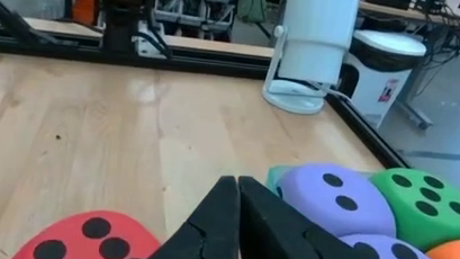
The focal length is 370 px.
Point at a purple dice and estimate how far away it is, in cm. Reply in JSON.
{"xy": [328, 190], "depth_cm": 28.3}
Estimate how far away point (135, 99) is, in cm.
51.9
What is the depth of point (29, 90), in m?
0.491
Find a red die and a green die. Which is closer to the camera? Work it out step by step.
Red die: at (97, 239), depth ≈ 21.0 cm
Green die: at (439, 219), depth ≈ 27.5 cm
Comparison: 21.0 < 27.5
Closer to the camera: red die
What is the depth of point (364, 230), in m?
0.256
